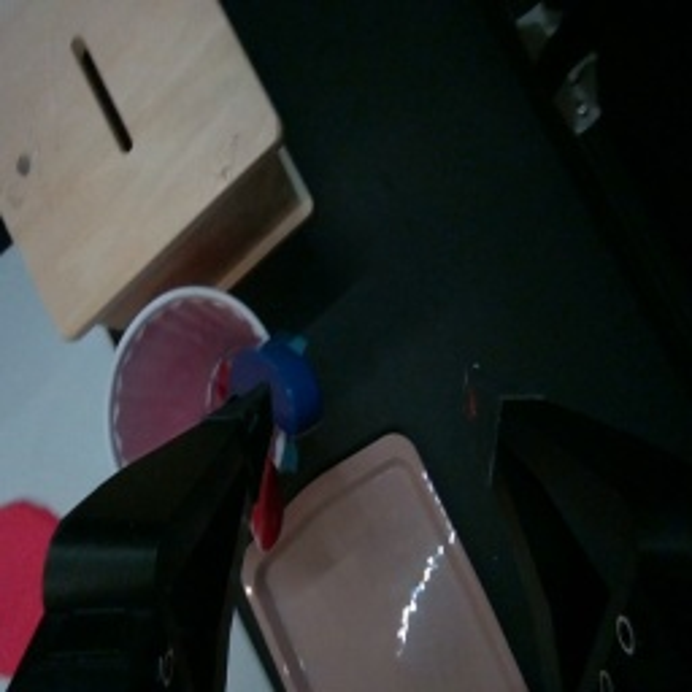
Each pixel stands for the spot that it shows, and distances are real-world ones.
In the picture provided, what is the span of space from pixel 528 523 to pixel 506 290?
0.22 meters

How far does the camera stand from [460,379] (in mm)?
312

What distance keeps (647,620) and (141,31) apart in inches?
10.89

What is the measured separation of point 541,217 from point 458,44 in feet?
0.39

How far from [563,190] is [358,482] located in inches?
8.71

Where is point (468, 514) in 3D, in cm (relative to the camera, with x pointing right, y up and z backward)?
(8.7, -9.3, -30.7)

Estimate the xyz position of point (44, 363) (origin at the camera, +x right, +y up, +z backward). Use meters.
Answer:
(-0.244, -0.012, -0.337)

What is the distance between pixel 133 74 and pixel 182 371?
0.432 ft

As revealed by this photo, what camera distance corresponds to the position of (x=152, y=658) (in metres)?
0.07

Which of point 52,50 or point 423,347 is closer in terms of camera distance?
point 52,50

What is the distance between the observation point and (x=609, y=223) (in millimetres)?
304

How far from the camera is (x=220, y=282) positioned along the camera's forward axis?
322 millimetres

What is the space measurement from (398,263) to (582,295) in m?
0.13

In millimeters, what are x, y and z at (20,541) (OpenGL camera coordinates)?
(-256, -115, -327)

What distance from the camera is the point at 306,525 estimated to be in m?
0.32

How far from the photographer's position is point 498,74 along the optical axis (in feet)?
1.05

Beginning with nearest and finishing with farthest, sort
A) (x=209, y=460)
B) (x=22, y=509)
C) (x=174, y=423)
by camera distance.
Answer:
(x=209, y=460) → (x=174, y=423) → (x=22, y=509)

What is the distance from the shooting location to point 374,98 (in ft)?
1.08

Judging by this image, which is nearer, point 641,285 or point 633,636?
point 633,636

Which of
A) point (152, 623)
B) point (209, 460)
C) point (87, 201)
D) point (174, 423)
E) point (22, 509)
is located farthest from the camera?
point (22, 509)

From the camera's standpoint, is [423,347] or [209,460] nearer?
[209,460]

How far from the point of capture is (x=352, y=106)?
0.33m

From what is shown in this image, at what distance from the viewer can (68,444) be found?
332mm
